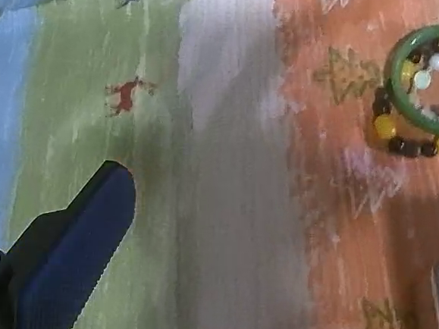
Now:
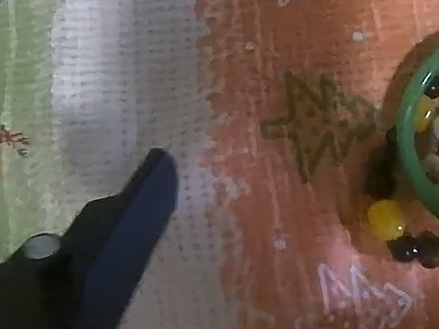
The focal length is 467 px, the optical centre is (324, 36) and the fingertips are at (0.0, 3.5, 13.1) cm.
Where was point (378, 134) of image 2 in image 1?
[381, 83]
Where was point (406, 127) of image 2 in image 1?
[397, 78]
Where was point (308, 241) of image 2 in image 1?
[340, 134]
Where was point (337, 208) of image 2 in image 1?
[356, 119]
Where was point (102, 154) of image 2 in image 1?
[211, 90]
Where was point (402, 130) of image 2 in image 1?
[394, 79]
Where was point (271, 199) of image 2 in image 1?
[318, 112]
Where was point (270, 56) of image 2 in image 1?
[319, 37]
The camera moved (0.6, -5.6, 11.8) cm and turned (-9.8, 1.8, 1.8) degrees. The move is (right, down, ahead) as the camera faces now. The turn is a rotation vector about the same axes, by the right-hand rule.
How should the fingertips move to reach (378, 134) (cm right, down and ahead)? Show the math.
In image 1: (381, 83)
Lens distortion: small
With the camera's turn undone = (381, 83) rotated by (9.8, -1.8, -1.8) degrees = (366, 1)
Shift in y = 1 - 134 = -133 px
Pixels from centre = 1 - 36 = -35 px
Depth = (focal length · move down - pixels from centre · move ahead) / shift = (467 · (-5.6) - (-35) · 11.8) / (-133) = (-2615.2 - (-413)) / (-133) = -2202.2 / (-133) = 16.6 cm
Right of the camera = (x - centre x) · depth / focal length = (378 - 324) · 16.6 / 467 = 1.9 cm
Down from the camera = (y - centre y) · depth / focal length = (134 - 36) · 16.6 / 467 = 3.5 cm
Offset = (right, down, depth) - fingertips = (1.9, 3.5, 16.6) - (0.0, 3.5, 13.1) = (1.9, 0.0, 3.5) cm
Between the fingers? no
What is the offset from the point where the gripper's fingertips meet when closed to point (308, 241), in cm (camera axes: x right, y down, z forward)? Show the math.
In image 1: (340, 134)
Lens distortion: significant, but it mostly cancels in the depth
With the camera's turn undone = (340, 134) rotated by (9.8, -1.8, -1.8) degrees = (327, 52)
Shift in y = 52 - 241 = -189 px
Pixels from centre = 52 - 36 = 16 px
Depth = (focal length · move down - pixels from centre · move ahead) / shift = (467 · (-5.6) - 16 · 11.8) / (-189) = (-2615.2 - 188.8) / (-189) = -2804 / (-189) = 14.8 cm
Right of the camera ≈ -0.5 cm
Down from the camera ≈ 7.0 cm
Offset = (right, down, depth) - fingertips = (-0.5, 7.0, 14.8) - (0.0, 3.5, 13.1) = (-0.5, 3.5, 1.7) cm
Between the fingers? no
